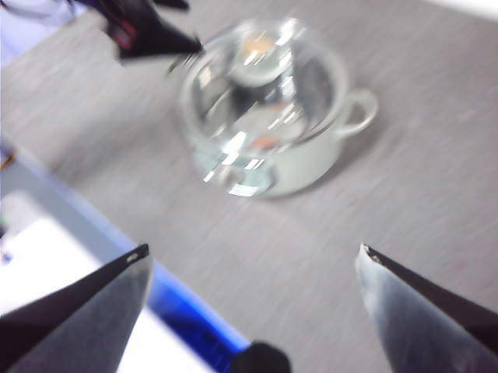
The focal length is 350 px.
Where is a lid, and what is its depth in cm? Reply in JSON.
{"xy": [229, 100], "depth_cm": 59.4}
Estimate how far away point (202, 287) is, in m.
0.486
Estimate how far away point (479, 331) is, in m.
0.074
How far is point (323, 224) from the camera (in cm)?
51.4
